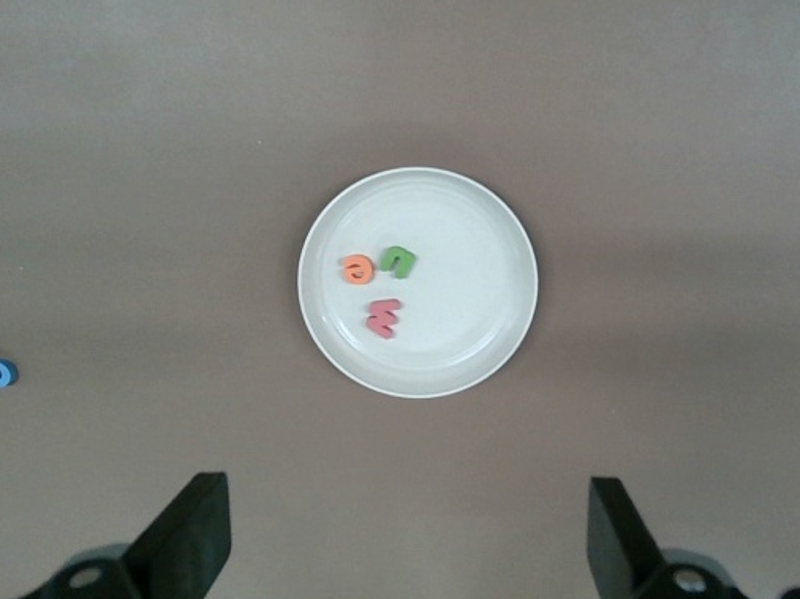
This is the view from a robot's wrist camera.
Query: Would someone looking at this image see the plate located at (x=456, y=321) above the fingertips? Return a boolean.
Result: True.
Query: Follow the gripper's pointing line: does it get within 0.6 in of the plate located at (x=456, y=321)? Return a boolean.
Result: false
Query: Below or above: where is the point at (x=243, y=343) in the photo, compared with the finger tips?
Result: The point at (x=243, y=343) appears above the finger tips in the photo.
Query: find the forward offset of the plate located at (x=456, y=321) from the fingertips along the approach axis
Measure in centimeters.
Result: About 37.0 cm, forward only.
